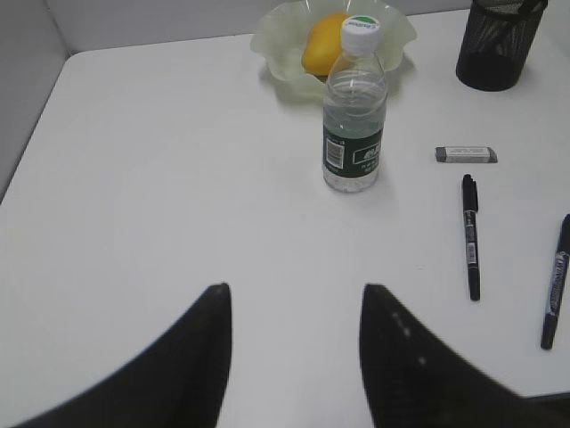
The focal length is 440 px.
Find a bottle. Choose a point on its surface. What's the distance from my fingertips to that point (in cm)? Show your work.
Where the fingertips would meet: at (295, 328), depth ≈ 12.0 cm
Bottle: at (354, 91), depth ≈ 36.9 cm
Ahead = object depth − fingertip depth = 36.9 − 12.0 = 24.9 cm
Right of the fingertips ≈ 5.6 cm
Down from the fingertips ≈ -12.6 cm
Total distance = √(ahead² + right² + down²) = √(24.9² + 5.6² + (-12.6)²) = 28.5 cm
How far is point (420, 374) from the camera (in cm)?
7.6
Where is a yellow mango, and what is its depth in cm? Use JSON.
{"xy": [323, 42], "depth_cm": 56.2}
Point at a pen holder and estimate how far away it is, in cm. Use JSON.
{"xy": [501, 26], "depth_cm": 48.9}
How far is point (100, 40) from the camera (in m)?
0.674
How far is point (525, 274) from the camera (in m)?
0.382
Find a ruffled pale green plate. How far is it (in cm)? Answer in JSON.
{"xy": [280, 37], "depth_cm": 61.5}
